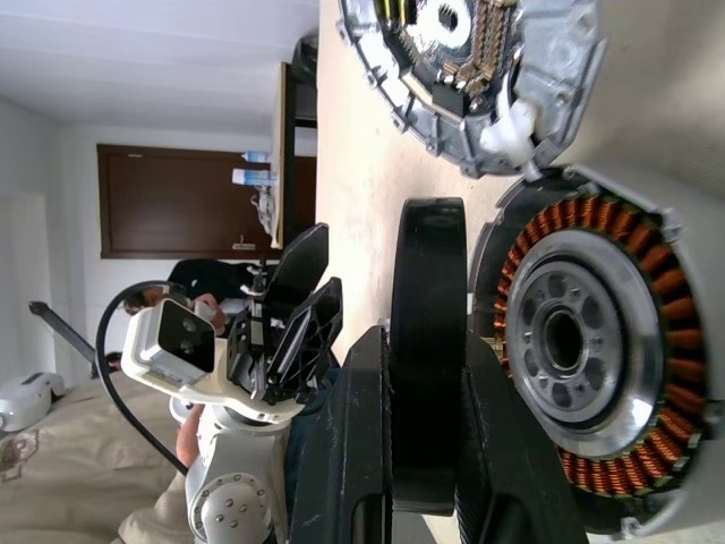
Query: Okay, the black spoked rotor near column 427, row 339 versus the silver hub near column 565, row 339: which one's closer to the camera?
Result: Closer: the black spoked rotor
Query: Kindly provide the distance between the silver hub near column 565, row 339 and the black spoked rotor near column 427, row 339. [centimetres]
Result: Estimated: 6.3 centimeters.
Query: Ignore everything else; how wide is the black spoked rotor near column 427, row 339, in centimetres?
Result: Approximately 1.2 centimeters.
Query: Could you tell me how long the black spoked rotor near column 427, row 339 is in the real world, in centimetres?
Result: Roughly 5.9 centimeters.
